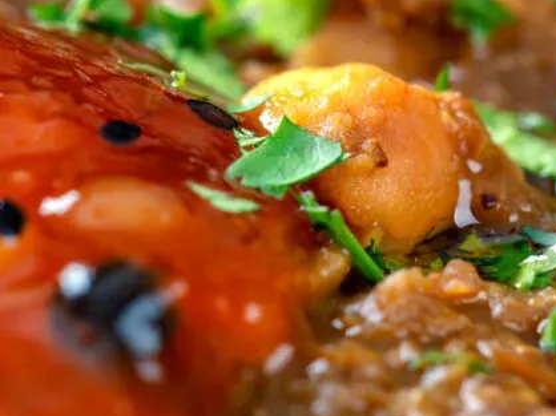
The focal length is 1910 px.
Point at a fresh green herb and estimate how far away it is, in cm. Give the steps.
Location: (153, 31)
Opposite edges: (36, 4), (241, 84)
Size in pixels = √((241 − 36)² + (84 − 4)²) = 220 px
Actual size ≈ 1.2 cm
Depth = focal length × actual size / size in pixels = 1910 × 1.2 / 220 = 10.4 cm
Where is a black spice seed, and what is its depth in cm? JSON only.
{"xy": [112, 311], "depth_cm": 8.1}
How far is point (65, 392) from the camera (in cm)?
8.0
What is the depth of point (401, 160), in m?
0.093
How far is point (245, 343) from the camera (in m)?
0.084
